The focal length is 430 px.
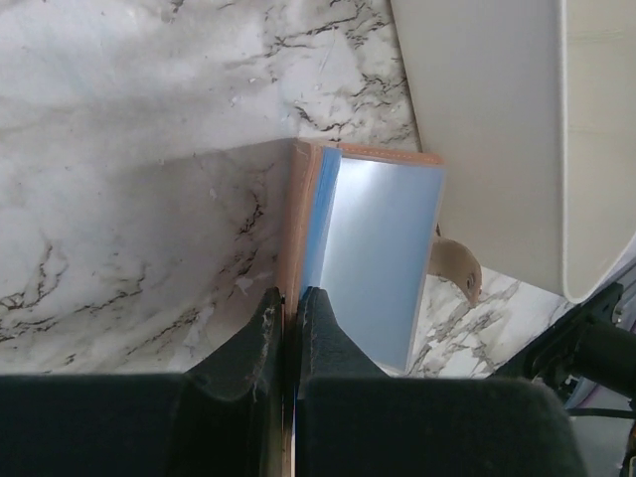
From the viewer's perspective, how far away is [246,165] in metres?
0.177

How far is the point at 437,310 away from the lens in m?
0.291

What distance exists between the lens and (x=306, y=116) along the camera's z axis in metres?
0.188

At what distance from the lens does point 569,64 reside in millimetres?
251

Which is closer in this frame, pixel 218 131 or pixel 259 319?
pixel 259 319

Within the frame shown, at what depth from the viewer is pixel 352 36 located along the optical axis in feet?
0.627

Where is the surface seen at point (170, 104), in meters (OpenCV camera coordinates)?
(-0.052, -0.047, 0.153)

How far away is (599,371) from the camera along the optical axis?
1.382ft

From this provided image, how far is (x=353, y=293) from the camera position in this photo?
190mm

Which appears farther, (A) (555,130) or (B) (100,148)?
(A) (555,130)

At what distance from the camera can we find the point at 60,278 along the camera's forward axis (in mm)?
146

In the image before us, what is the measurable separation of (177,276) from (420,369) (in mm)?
195

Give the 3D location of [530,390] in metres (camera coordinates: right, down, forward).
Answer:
(0.017, 0.012, 0.033)

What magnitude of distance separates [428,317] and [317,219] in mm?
185

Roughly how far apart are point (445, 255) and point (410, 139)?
6.5cm

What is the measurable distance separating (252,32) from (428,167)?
0.304ft

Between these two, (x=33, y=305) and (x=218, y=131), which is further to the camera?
(x=218, y=131)

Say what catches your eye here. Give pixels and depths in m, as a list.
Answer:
- tray (510, 130): 0.182 m
